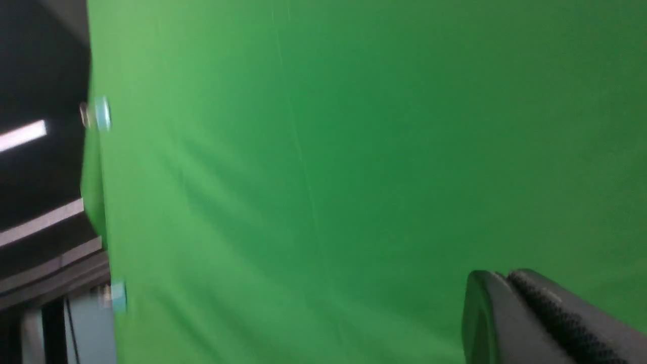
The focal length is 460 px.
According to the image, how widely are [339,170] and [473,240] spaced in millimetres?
246

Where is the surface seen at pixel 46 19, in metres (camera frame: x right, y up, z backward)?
(-1.684, 1.018, -2.766)

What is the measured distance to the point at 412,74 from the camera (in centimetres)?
75.7

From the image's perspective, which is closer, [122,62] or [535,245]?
[535,245]

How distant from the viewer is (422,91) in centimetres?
74.6

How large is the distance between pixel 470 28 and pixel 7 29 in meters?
3.026

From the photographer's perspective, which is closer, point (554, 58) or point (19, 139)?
point (554, 58)

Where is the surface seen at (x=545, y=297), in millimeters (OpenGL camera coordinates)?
(49, -24, -101)

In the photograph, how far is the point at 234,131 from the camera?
3.004 ft

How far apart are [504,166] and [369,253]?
24.7 centimetres

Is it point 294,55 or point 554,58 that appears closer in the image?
point 554,58

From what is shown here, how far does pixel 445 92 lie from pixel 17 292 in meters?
2.878

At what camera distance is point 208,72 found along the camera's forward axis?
0.989 meters

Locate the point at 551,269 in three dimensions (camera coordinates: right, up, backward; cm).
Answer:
(33.5, -12.1, -67.9)

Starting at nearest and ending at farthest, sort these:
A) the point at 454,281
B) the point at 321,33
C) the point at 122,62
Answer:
the point at 454,281 → the point at 321,33 → the point at 122,62

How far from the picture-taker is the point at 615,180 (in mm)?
704

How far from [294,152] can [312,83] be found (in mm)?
138

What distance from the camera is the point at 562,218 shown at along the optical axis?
2.265 ft

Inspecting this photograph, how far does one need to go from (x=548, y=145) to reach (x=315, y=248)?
1.306 feet

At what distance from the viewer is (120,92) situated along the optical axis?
1.109m

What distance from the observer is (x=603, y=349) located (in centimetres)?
8.2

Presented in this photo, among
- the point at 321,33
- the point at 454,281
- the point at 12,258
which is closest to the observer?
the point at 454,281

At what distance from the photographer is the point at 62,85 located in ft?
9.138
